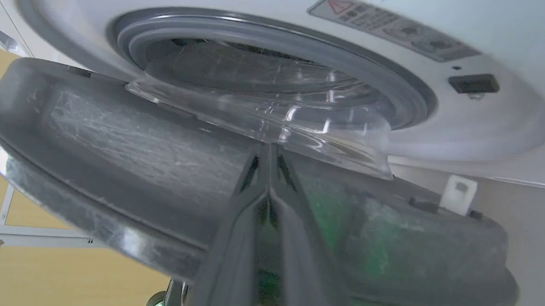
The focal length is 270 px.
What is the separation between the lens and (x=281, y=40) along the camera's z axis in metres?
0.147

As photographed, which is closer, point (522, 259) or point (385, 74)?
point (385, 74)

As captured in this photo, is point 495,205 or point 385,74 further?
point 495,205

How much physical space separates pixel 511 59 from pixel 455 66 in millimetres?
56

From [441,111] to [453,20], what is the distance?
0.155 meters

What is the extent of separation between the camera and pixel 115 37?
0.697ft

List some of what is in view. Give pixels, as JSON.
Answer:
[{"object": "rubber ring", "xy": [254, 31]}, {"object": "clear glass bowl", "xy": [264, 111]}]

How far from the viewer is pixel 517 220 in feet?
1.587

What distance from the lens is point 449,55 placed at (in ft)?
0.424

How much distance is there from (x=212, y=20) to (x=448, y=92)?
15.8cm

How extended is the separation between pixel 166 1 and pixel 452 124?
24.6 centimetres

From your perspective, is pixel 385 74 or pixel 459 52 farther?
pixel 385 74

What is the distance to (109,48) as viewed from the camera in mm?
246

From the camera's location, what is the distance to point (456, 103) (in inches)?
7.54

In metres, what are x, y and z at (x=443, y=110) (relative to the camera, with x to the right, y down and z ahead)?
(0.135, -0.034, 0.210)

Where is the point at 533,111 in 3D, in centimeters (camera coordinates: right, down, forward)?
(16.6, -2.6, 16.6)

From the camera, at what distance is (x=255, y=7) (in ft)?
0.418

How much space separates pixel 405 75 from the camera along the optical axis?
0.163 m
